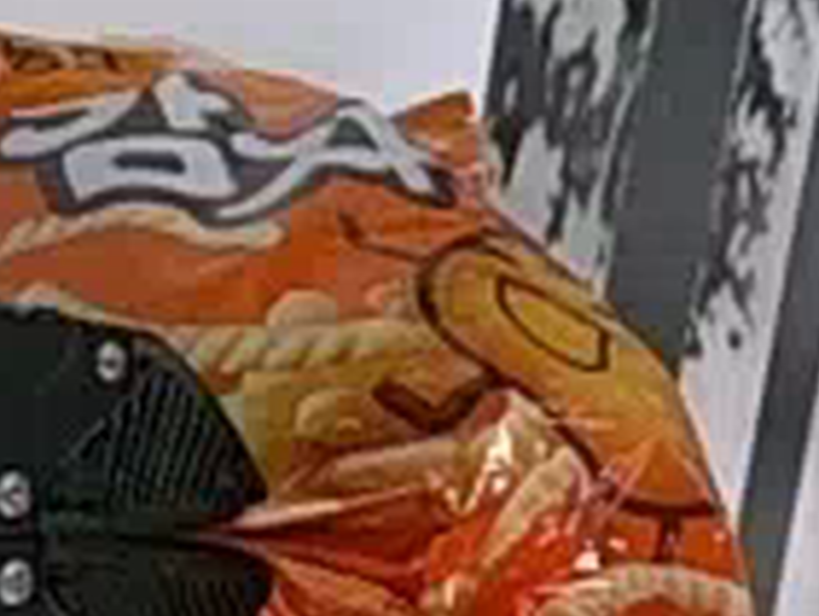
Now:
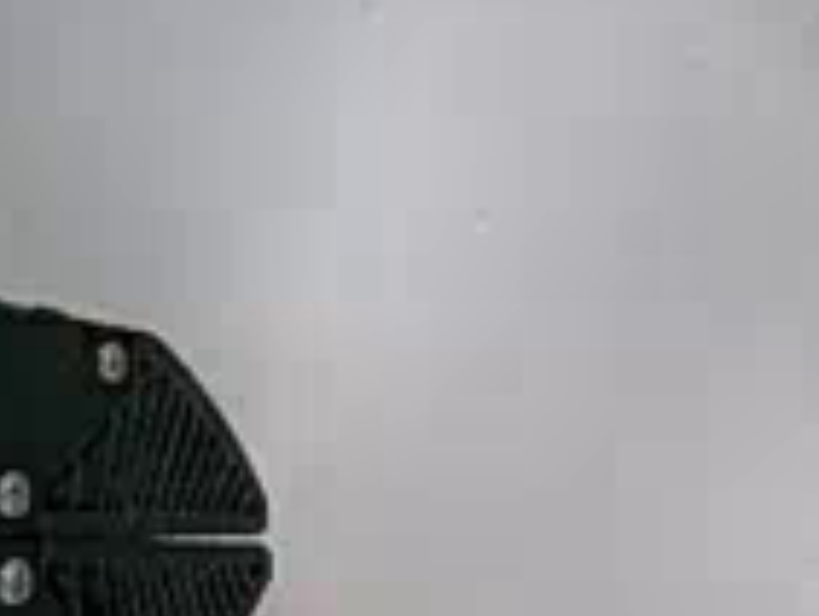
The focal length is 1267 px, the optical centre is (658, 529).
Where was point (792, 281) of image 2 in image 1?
out of view
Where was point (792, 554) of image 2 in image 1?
out of view
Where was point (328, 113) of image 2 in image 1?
out of view
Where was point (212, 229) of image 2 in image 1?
out of view
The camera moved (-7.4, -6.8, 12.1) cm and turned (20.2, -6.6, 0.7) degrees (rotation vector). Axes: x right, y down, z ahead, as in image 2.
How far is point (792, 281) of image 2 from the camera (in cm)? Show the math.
Same point in image 1: out of view, so can't triangulate
Estimated depth: about 42.2 cm
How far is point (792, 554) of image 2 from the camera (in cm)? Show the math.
Same point in image 1: out of view, so can't triangulate
Estimated depth: about 42.4 cm
